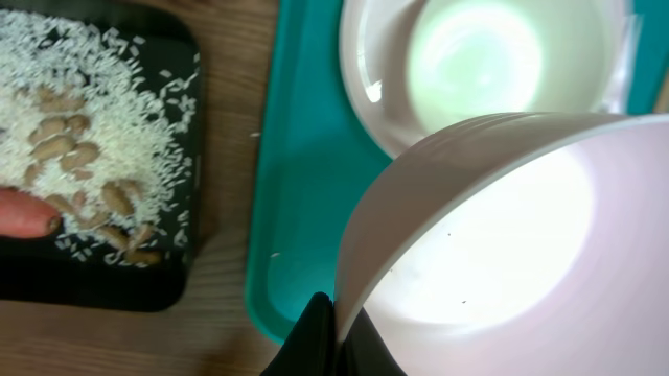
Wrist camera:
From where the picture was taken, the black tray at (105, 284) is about 0.25 meters away.
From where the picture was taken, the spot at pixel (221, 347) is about 0.28 meters away.
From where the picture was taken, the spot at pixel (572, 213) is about 0.12 meters away.
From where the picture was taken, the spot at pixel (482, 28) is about 0.22 meters away.
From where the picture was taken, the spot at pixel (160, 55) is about 0.22 meters away.
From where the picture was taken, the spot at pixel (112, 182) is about 0.23 meters away.
